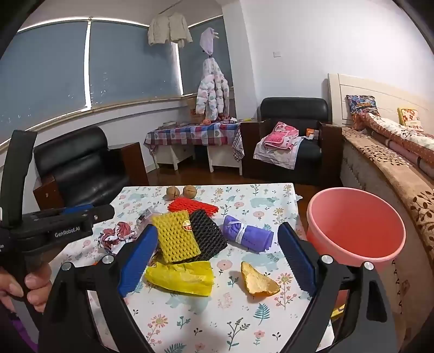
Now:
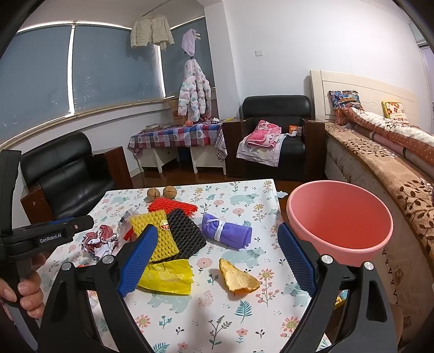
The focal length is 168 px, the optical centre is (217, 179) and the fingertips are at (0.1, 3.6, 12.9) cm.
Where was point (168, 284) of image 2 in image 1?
[189, 285]
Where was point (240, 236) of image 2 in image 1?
[261, 239]
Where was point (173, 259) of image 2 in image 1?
[194, 261]
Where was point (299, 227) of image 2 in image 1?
[318, 233]
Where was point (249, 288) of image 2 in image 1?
[269, 292]
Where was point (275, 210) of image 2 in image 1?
[295, 215]
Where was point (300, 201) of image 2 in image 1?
[319, 207]
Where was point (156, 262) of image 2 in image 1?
[177, 262]
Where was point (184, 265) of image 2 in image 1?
[205, 266]
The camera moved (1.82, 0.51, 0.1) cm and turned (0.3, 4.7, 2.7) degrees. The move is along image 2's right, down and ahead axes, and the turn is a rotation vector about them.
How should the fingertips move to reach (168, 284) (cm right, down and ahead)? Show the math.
In image 1: (189, 285)
Lens distortion: too large to triangulate
Estimated depth ≈ 17.9 cm
Right of the camera ≈ -6.3 cm
Down from the camera ≈ 13.7 cm
Offset = (right, down, depth) - fingertips = (-6.3, 13.7, 17.9) - (0.1, 3.6, 12.9) = (-6.4, 10.1, 5.0) cm
Would the fingertips close on that exact spot? no
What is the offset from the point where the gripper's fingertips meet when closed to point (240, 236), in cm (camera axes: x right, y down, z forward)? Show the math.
In image 1: (261, 239)
Lens distortion: too large to triangulate
Estimated depth ≈ 24.5 cm
Right of the camera ≈ 3.5 cm
Down from the camera ≈ 8.7 cm
Offset = (right, down, depth) - fingertips = (3.5, 8.7, 24.5) - (0.1, 3.6, 12.9) = (3.4, 5.1, 11.6) cm
Would the fingertips close on that exact spot? no
